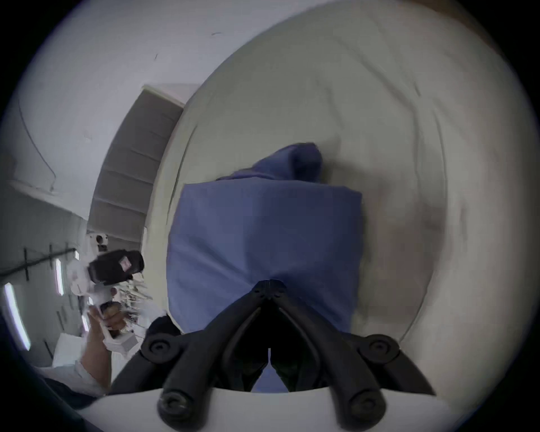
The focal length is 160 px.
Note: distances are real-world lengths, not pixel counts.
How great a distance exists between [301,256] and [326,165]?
7.5cm

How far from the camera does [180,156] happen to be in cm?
41.8

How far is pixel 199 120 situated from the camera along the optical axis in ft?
1.285

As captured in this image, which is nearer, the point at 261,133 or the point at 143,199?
the point at 261,133

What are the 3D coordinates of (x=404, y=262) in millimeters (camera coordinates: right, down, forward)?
(82, 28, 72)

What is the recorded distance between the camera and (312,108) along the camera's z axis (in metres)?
0.141

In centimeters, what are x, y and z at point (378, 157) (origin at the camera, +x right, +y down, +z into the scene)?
(7.9, -4.3, 9.3)

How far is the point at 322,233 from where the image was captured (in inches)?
3.84

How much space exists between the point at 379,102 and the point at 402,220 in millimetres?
106

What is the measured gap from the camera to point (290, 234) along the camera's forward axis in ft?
0.355

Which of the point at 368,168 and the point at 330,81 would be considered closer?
the point at 368,168

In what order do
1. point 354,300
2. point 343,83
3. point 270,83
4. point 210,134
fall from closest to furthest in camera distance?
point 354,300 → point 343,83 → point 270,83 → point 210,134

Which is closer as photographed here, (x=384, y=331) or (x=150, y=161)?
(x=384, y=331)

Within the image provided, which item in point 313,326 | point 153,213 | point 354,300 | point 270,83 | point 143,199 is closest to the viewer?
point 313,326

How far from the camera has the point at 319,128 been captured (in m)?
0.131

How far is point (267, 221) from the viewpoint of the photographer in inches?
4.62

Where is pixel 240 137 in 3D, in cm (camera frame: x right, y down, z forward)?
(-4.3, -11.5, 21.1)

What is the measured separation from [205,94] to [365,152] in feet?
2.191

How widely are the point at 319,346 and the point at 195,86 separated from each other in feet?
4.149

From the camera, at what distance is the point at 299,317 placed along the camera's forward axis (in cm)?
6.0

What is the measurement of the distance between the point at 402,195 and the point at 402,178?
0.041ft

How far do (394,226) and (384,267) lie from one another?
0.027 meters

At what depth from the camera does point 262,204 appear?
120 mm
